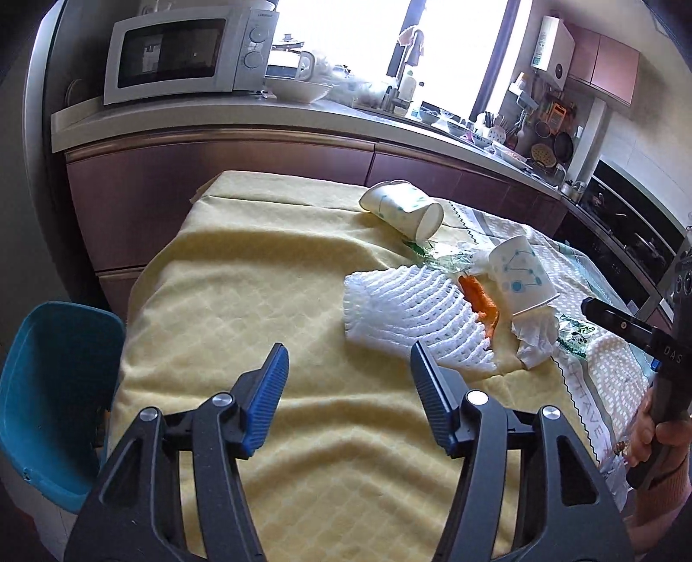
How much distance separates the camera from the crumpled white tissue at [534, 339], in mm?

200 mm

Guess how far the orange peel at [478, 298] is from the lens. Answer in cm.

23.5 cm

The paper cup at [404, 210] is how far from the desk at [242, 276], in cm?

18.2 cm

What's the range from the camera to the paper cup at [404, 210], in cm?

28.0 cm

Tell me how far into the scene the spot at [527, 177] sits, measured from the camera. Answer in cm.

91.7 cm

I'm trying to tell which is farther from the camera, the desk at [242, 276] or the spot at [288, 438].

The desk at [242, 276]

